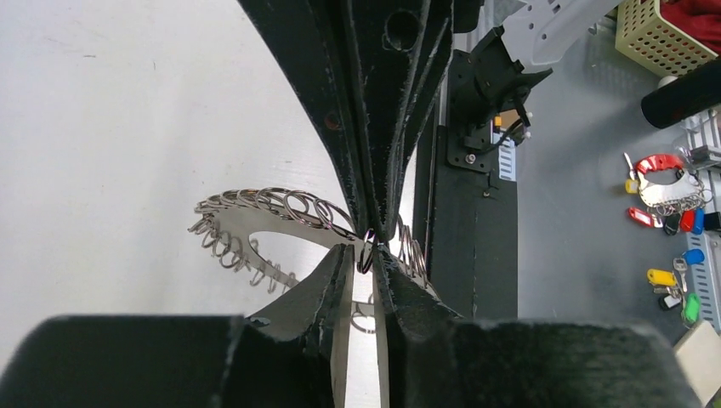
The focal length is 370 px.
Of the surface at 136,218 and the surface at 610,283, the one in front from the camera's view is the surface at 136,218.
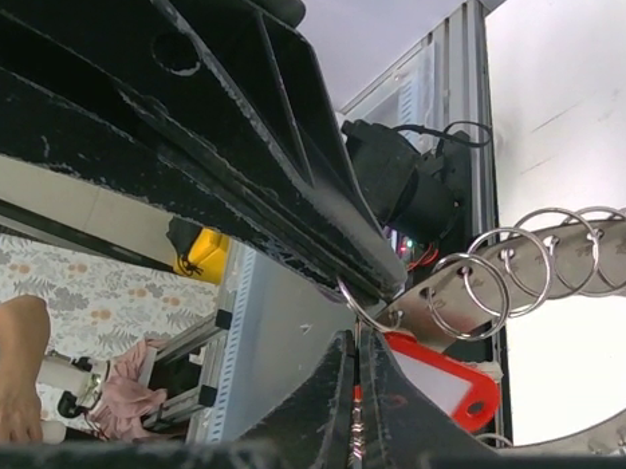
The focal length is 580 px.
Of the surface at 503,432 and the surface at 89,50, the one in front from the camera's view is the surface at 89,50.
